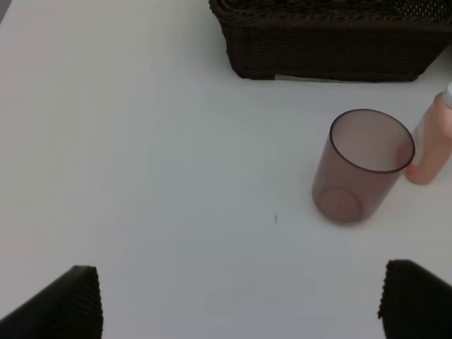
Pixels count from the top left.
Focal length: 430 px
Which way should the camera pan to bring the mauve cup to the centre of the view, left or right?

right

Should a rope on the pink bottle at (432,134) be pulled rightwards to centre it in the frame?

no

